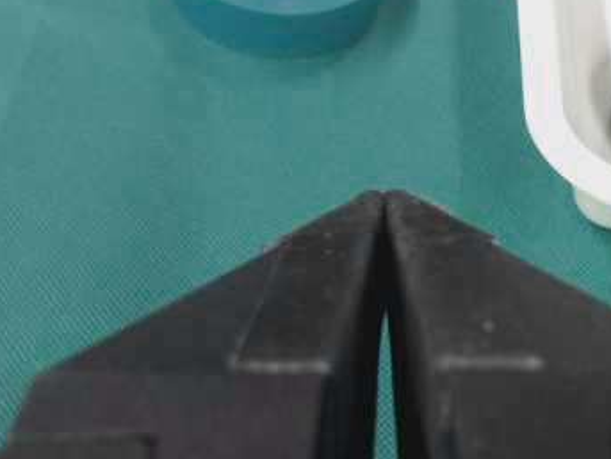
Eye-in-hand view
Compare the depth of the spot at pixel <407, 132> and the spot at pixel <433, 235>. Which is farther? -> The spot at pixel <407, 132> sits farther back.
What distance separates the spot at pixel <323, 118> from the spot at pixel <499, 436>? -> roughly 10.9 inches
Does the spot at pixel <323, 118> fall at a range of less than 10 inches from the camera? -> No
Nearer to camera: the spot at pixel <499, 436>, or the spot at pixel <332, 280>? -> Should be the spot at pixel <499, 436>.
